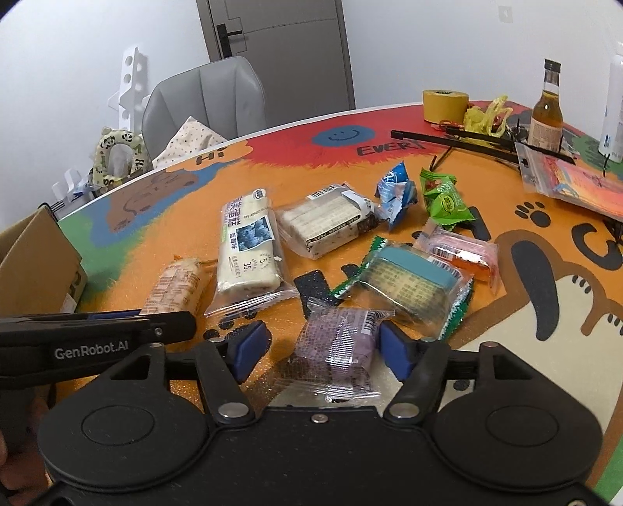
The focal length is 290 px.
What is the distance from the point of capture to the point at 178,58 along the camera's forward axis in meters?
1.34

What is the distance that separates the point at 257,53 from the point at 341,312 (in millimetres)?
1902

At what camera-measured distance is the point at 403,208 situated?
0.22m

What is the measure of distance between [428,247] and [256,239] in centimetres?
12.1

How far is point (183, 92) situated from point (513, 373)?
3.804 feet

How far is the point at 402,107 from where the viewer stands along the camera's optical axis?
0.51 meters

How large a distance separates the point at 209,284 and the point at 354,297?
0.11 meters

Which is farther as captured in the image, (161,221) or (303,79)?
(303,79)

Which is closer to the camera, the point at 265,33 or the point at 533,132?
the point at 533,132

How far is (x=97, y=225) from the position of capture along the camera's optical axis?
1.159 feet

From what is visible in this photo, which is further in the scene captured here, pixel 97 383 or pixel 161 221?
pixel 161 221

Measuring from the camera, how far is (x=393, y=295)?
16.4cm

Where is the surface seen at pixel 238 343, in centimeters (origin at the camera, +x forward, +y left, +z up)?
(10.3, 3.0, -3.2)

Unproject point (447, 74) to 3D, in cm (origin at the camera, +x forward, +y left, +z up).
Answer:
(84.3, -47.3, 67.1)

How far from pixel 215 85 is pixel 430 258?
1024 mm

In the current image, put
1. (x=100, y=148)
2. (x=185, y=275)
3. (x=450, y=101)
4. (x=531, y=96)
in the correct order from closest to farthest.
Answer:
1. (x=185, y=275)
2. (x=450, y=101)
3. (x=531, y=96)
4. (x=100, y=148)

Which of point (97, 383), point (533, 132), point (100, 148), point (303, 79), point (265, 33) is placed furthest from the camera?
point (303, 79)

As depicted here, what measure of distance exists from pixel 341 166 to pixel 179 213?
7.93 inches

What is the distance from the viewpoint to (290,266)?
0.734ft

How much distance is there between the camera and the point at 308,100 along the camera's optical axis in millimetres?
1767

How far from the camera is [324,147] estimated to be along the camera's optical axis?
391 mm

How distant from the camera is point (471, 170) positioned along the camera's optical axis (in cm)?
29.6

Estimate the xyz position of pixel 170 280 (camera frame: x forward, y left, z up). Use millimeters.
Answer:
(192, 108, -16)
